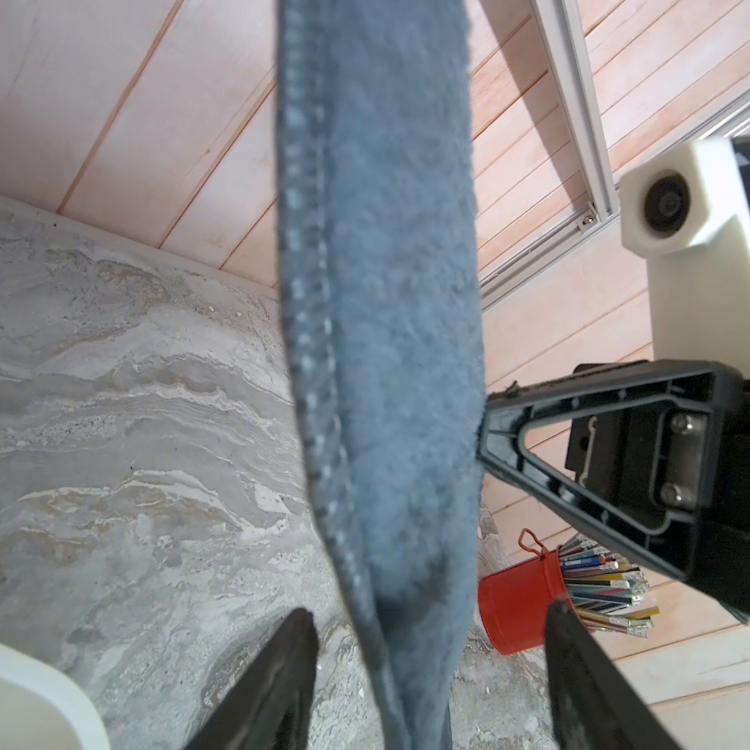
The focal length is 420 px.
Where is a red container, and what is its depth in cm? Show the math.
Location: (515, 595)
Edges: (491, 642), (553, 550)
Apparent size = √((553 - 491)² + (642 - 550)²) = 111 px
Real size ≈ 12.7 cm
Depth = focal length · real size / apparent size = 420 · 12.7 / 111 = 48.1 cm
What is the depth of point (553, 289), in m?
0.702
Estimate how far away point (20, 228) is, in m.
0.281
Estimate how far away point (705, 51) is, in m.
0.486
